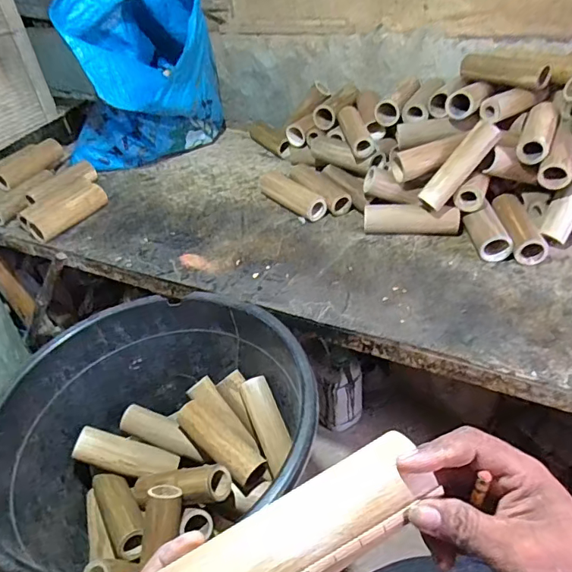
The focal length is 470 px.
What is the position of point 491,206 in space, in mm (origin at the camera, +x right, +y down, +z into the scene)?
(407, -157, 937)

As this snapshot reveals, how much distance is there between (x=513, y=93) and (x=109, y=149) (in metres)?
0.967

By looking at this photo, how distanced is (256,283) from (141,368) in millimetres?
294

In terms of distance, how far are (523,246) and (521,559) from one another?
685 mm

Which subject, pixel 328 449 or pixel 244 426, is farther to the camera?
pixel 328 449

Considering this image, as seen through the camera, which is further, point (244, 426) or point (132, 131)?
point (132, 131)

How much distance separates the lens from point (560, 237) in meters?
0.873

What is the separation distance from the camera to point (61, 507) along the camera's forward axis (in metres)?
0.806

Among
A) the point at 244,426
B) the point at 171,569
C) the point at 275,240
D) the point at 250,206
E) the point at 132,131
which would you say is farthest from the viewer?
the point at 132,131

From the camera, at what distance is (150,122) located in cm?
122.5

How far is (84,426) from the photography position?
859 mm

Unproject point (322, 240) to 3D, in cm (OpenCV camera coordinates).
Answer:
(7.5, -9.2, 96.6)

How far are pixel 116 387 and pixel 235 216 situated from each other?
43.8 centimetres

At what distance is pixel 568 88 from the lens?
87.9cm

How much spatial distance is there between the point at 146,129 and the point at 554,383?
1082mm

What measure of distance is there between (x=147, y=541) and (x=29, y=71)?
1240 mm

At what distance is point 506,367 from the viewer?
674 millimetres

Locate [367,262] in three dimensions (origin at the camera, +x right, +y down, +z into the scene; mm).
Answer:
(154, -44, 893)

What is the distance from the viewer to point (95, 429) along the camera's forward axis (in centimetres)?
85.9

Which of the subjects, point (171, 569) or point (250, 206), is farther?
point (250, 206)

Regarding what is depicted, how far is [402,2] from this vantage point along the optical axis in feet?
3.635

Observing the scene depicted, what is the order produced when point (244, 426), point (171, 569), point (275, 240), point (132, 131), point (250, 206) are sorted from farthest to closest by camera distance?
point (132, 131), point (250, 206), point (275, 240), point (244, 426), point (171, 569)

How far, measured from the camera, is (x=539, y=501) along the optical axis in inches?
10.57
